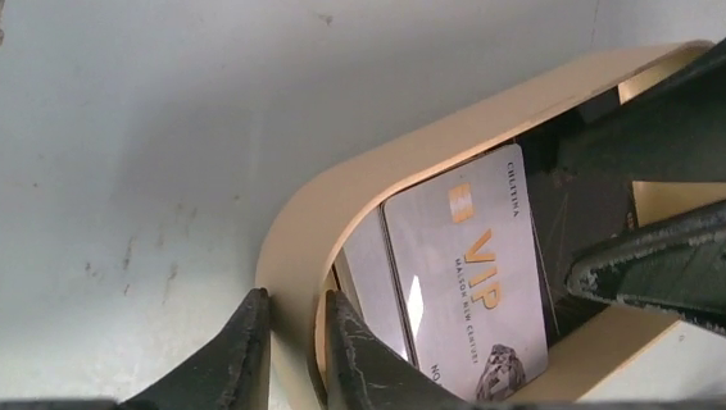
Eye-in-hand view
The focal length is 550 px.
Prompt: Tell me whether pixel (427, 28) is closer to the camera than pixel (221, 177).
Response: No.

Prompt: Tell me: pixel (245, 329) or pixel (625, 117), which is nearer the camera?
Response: Pixel (245, 329).

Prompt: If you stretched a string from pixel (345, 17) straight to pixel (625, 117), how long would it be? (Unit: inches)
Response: 3.6 in.

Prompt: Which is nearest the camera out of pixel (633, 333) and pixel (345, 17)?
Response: Pixel (345, 17).

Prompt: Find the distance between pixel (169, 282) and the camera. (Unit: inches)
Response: 5.9 in.

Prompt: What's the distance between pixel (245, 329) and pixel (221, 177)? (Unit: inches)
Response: 2.3 in.

